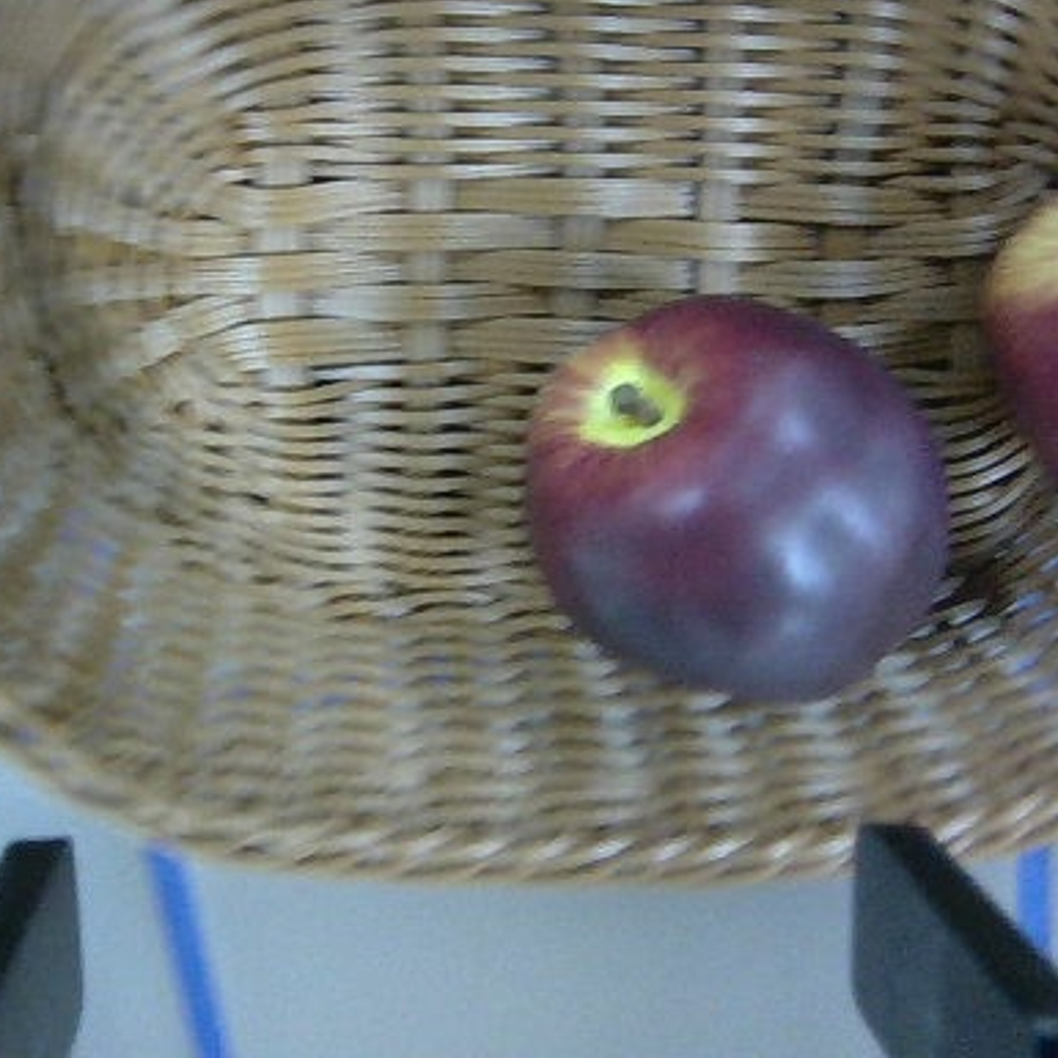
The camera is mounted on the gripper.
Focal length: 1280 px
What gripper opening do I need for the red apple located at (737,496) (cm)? roughly 8.2 cm
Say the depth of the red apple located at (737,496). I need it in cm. roughly 23.9 cm
